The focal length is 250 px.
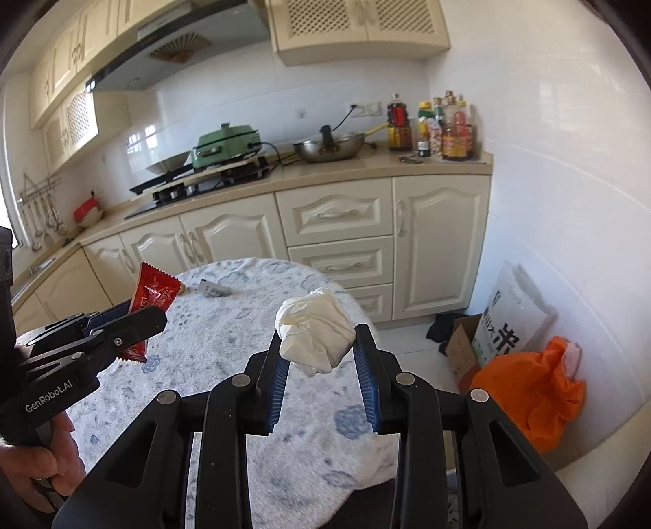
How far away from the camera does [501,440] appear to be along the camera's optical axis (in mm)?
45

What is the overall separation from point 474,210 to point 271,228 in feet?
2.523

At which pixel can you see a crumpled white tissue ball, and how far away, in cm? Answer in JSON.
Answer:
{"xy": [315, 336], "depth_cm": 9.4}

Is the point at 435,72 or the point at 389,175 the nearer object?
the point at 389,175

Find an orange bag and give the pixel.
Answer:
(533, 391)

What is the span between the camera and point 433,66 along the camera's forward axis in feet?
2.813

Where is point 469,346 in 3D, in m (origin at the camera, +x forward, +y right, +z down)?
(0.777, 0.555, 0.292)

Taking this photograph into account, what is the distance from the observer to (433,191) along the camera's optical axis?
78.3 cm

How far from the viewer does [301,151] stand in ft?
3.065

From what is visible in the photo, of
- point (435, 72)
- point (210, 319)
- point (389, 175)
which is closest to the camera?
point (210, 319)

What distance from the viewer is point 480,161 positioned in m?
0.745

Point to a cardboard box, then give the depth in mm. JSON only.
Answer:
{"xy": [460, 346], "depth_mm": 838}

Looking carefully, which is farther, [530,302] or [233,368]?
[530,302]

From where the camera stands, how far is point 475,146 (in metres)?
0.774

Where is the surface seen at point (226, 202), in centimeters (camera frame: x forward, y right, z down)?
(82.0, -32.7, -22.5)

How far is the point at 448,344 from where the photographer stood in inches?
36.65

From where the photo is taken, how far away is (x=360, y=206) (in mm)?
825

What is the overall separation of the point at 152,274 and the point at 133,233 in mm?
1023

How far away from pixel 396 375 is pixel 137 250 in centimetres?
121.7

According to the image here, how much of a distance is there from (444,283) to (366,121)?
885mm

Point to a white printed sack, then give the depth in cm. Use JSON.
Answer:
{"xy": [509, 326], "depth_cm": 58.4}
